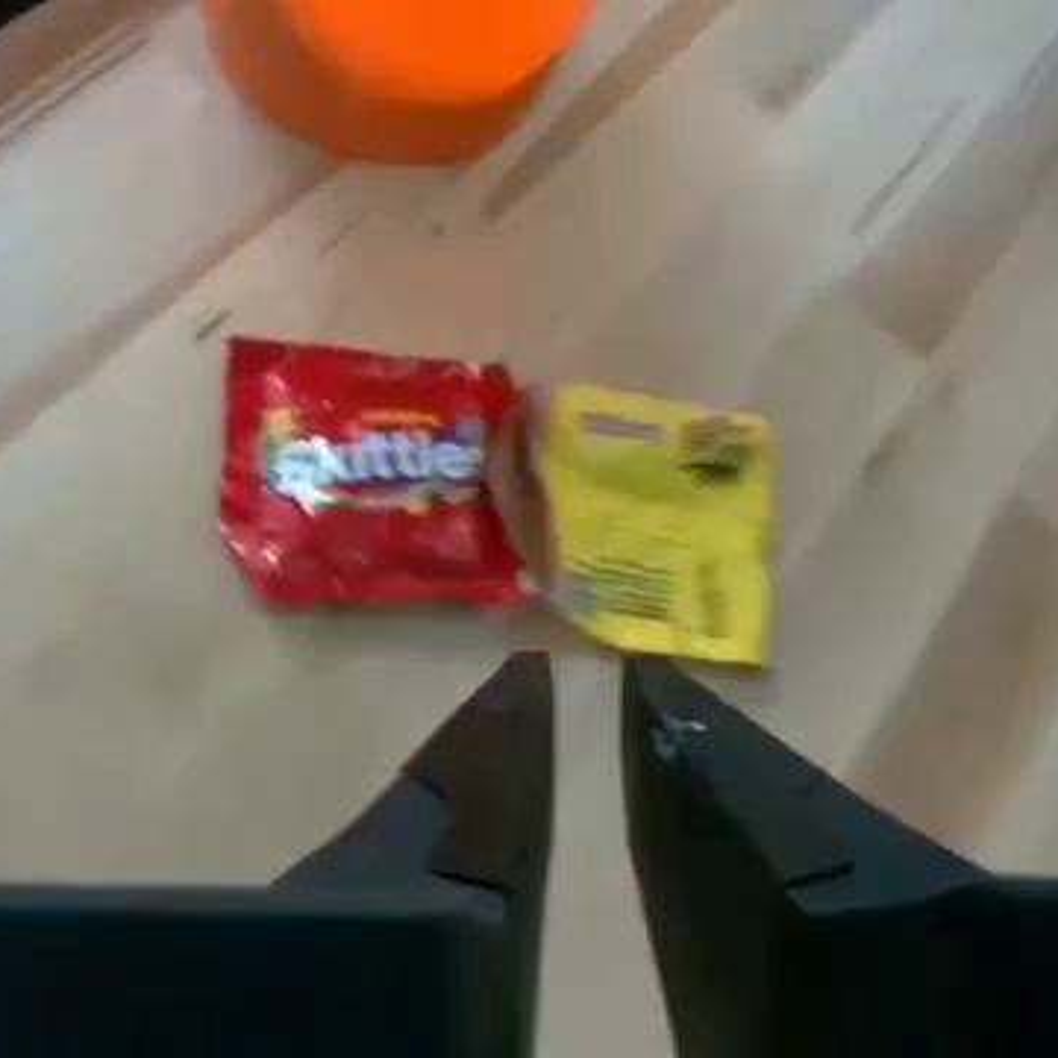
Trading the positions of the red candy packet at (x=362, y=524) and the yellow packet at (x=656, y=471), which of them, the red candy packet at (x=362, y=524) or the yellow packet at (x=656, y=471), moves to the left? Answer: the yellow packet
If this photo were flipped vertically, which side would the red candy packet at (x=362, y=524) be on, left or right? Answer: left
